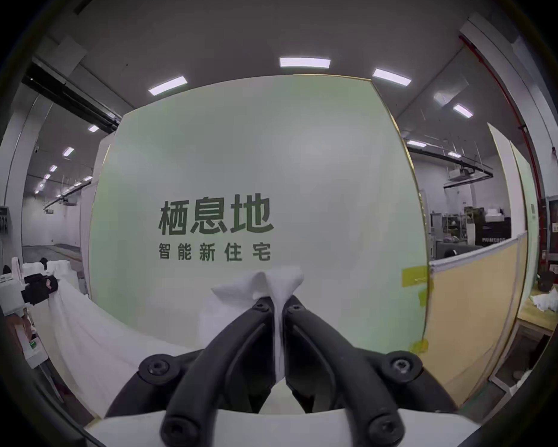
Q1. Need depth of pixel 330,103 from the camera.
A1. 441 millimeters.

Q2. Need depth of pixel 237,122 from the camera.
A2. 435 millimeters.

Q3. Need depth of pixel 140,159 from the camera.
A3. 428 millimeters.

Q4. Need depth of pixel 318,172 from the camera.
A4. 399 millimeters.

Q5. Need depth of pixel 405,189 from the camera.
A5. 383 millimeters.

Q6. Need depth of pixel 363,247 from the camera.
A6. 361 millimeters.

